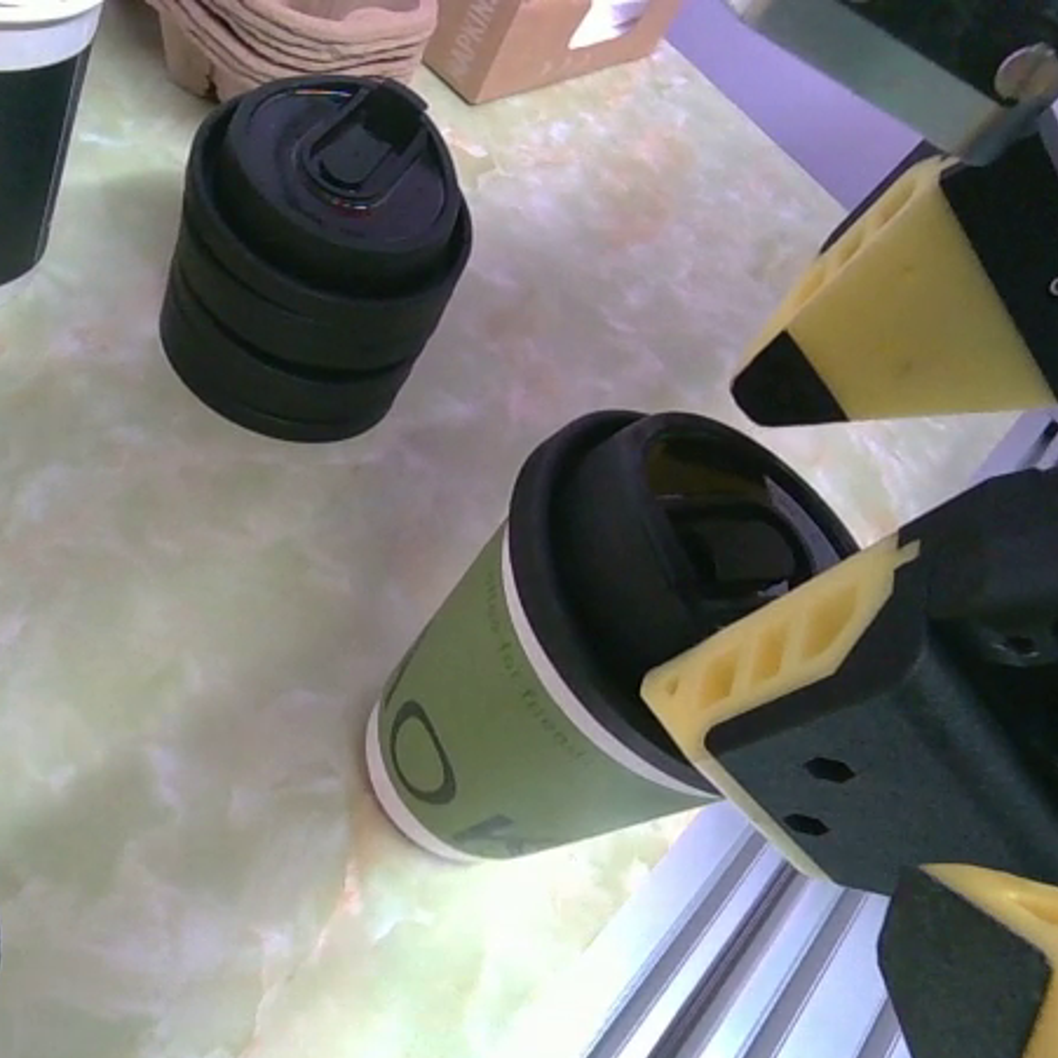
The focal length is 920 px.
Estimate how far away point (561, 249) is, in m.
0.446
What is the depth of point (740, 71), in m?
0.673
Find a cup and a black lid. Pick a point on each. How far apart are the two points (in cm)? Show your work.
Cup: at (650, 529), depth ≈ 16.4 cm
Black lid: at (334, 165), depth ≈ 26.7 cm
Gap across the image ≈ 12.8 cm
Depth gap = 26.7 - 16.4 = 10.3 cm
Distance = √(gap across the image² + depth gap²) = √(12.8² + 10.3²) = 16.4 cm
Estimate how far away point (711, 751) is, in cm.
13.1
